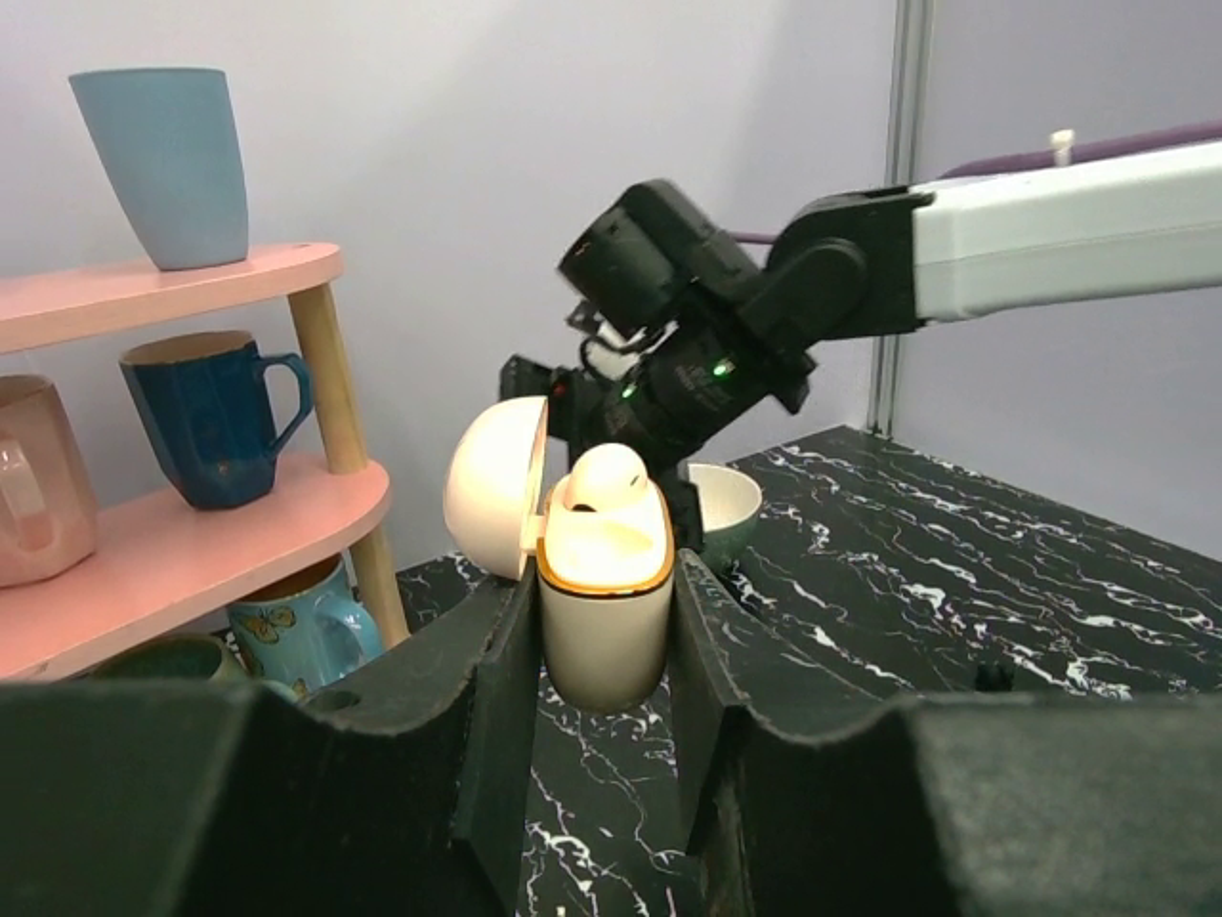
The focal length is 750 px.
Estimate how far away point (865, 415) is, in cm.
111.9
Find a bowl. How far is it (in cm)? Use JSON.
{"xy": [732, 497], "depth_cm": 77.6}
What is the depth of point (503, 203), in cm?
73.4
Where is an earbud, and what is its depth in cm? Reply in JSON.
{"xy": [608, 478], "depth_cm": 12.8}
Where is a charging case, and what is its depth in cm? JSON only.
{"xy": [604, 564], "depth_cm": 11.5}
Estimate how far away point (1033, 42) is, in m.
0.795
